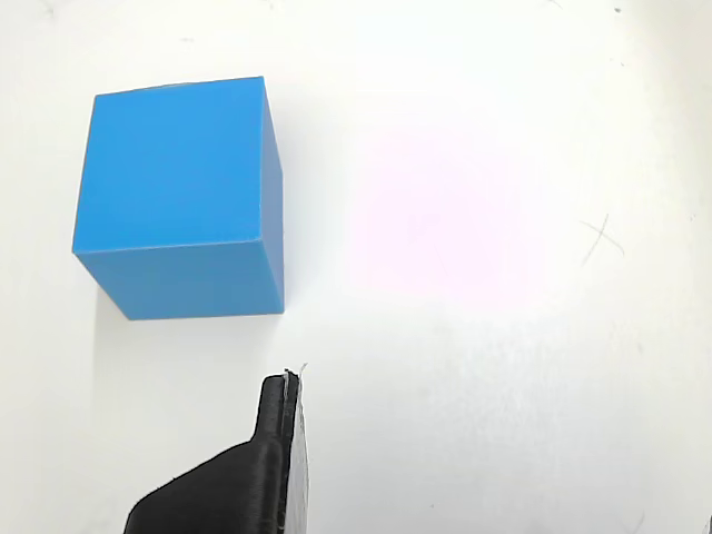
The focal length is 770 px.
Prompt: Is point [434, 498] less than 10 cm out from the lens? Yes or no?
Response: No

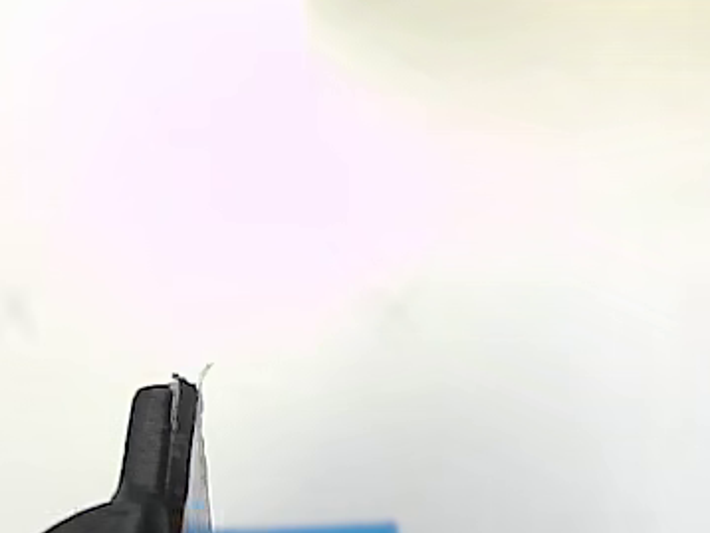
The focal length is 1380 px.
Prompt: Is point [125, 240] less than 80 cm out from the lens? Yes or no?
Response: Yes

